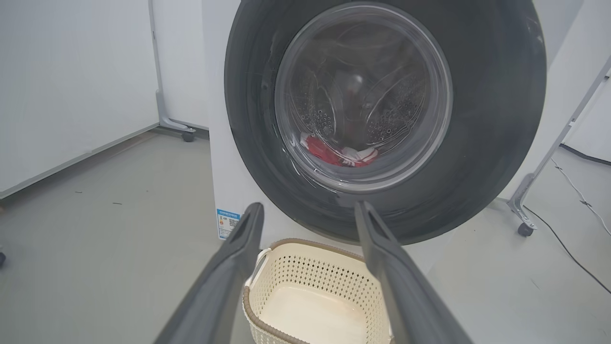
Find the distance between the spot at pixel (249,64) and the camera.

40.1 centimetres

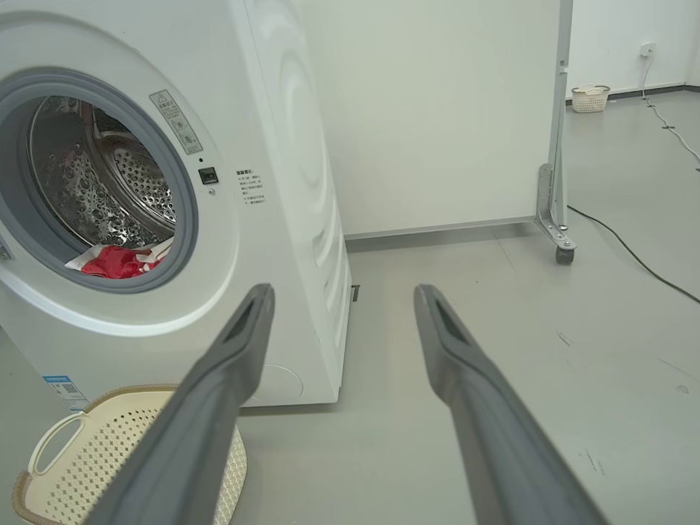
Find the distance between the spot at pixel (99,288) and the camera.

55.6 centimetres

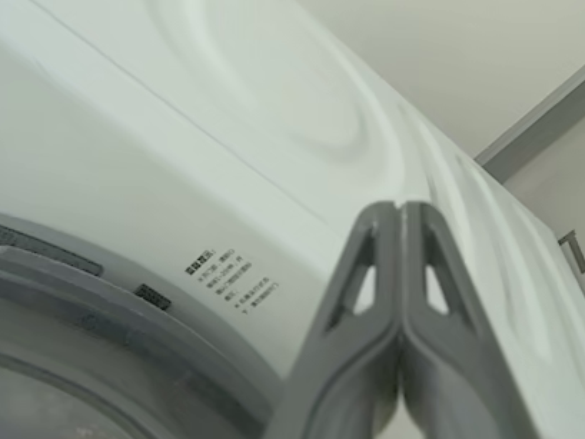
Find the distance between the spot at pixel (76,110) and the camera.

35.1 centimetres

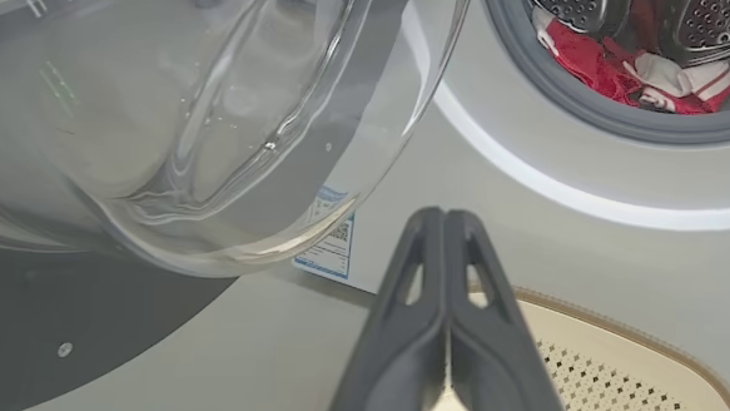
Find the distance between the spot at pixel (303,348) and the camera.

65.2 centimetres

